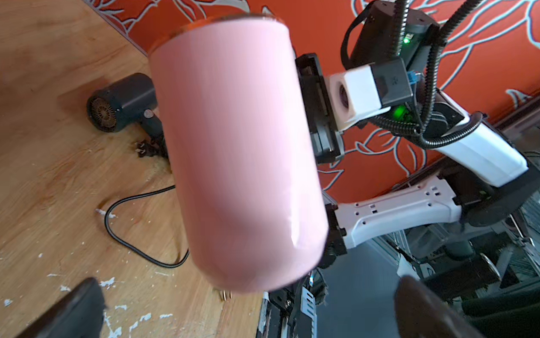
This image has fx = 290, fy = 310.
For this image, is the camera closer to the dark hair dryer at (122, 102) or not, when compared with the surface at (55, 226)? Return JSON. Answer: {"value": false}
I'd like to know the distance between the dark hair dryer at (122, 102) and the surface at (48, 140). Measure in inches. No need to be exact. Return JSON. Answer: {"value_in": 5}
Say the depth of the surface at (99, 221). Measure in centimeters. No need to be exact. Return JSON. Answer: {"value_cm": 40}
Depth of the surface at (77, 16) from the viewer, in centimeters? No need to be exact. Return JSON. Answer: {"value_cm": 57}
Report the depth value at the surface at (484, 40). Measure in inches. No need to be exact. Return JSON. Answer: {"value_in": 25}
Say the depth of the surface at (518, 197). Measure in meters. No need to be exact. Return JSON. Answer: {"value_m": 0.49}
